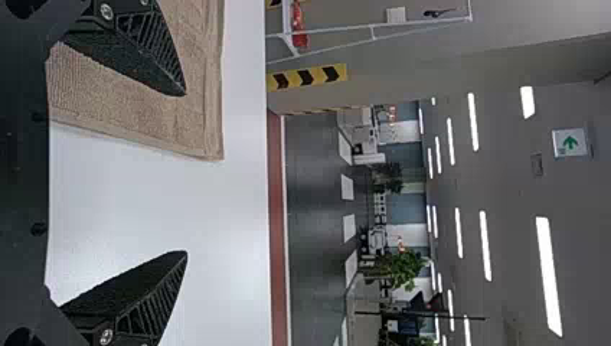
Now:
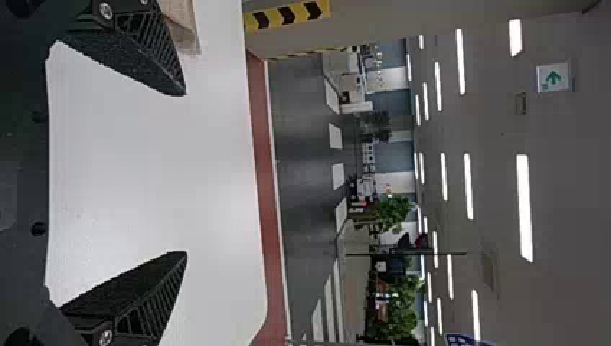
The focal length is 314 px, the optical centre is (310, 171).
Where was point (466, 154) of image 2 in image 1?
[481, 212]
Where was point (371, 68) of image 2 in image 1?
[383, 121]
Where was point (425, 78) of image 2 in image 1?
[438, 132]
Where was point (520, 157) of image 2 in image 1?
[540, 220]
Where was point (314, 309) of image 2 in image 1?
out of view
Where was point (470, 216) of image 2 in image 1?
[488, 277]
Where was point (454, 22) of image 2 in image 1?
[465, 87]
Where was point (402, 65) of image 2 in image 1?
[414, 119]
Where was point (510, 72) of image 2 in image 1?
[524, 133]
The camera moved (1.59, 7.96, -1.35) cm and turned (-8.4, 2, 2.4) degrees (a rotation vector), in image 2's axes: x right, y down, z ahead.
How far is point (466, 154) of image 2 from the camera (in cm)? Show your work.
Same point in image 1: (481, 212)
Lens distortion: small
Corrected for the turn = (481, 212) rotated by (8.4, -2, -2.4) degrees = (467, 159)
Disparity in y = 159 - 154 = 5 px, too small to triangulate
Depth by eye ~ 625.3 cm
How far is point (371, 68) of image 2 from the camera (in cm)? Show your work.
Same point in image 1: (383, 121)
Lens distortion: small
Corrected for the turn = (383, 121) rotated by (8.4, -2, -2.4) degrees = (371, 70)
Disparity in y = 70 - 68 = 2 px, too small to triangulate
Depth by eye ~ 950.2 cm
